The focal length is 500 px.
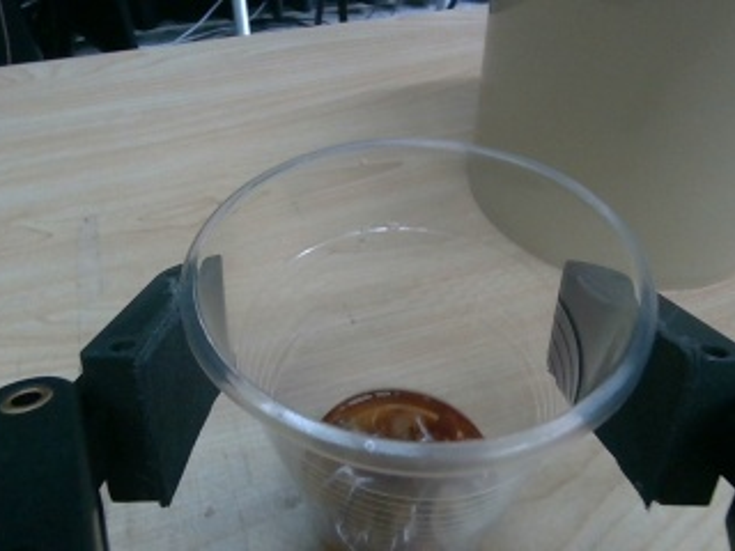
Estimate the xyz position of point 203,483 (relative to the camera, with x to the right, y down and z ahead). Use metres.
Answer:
(-0.049, 0.063, 0.147)

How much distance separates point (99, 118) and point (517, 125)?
9.36 inches

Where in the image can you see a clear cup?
(416, 345)

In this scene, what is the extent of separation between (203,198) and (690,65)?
19.9cm

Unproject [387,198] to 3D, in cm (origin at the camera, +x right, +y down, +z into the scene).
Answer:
(0.5, -1.9, 12.1)

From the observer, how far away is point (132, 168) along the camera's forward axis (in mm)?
255

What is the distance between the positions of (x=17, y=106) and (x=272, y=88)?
0.16 meters

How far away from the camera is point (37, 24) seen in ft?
4.50

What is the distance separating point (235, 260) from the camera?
97 mm

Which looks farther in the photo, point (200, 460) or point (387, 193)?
point (200, 460)

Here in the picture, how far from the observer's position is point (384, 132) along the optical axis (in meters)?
0.28

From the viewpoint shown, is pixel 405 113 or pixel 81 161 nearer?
pixel 81 161

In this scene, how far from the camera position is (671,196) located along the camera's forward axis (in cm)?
18.0

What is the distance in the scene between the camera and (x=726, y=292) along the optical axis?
0.681 ft

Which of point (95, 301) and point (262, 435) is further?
point (95, 301)

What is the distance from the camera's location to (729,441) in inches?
2.84

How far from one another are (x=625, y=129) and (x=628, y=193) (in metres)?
0.02

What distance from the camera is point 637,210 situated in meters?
0.19
